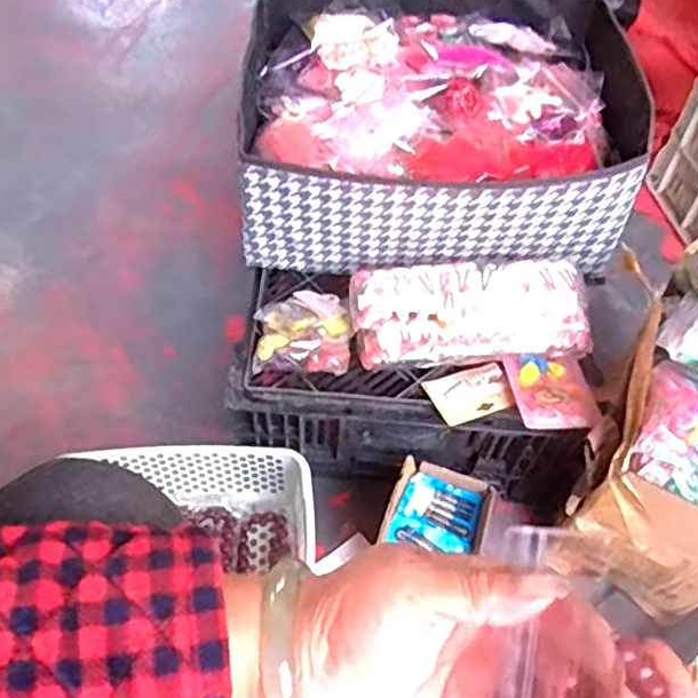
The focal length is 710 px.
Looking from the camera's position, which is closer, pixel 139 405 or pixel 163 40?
pixel 139 405

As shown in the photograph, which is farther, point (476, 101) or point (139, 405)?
point (139, 405)

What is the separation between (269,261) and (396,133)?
202mm

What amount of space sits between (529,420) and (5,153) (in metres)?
1.10

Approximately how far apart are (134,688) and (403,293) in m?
0.50

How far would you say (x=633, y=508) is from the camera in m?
0.62

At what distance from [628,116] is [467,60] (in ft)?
0.60

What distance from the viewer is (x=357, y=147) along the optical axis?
0.69m

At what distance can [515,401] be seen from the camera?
2.370 feet

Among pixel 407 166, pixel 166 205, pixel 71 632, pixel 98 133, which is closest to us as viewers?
pixel 71 632

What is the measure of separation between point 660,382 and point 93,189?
990mm

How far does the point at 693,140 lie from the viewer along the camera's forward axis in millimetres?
1075

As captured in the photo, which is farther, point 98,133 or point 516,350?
point 98,133

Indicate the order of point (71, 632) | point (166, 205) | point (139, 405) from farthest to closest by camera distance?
point (166, 205), point (139, 405), point (71, 632)

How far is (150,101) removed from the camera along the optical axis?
131.6 centimetres

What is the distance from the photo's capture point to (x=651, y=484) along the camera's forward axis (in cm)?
60.4

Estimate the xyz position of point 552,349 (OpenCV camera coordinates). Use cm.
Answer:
(20.4, 0.1, 71.7)

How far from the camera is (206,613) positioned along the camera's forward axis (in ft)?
0.88

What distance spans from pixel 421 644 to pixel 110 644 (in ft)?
0.39

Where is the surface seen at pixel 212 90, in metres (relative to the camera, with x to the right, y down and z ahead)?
(-0.250, -0.469, 1.306)

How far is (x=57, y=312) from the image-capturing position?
0.99 meters

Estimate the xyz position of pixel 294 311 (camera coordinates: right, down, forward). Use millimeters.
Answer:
(-57, -38, 733)

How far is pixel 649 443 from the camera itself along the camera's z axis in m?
0.59
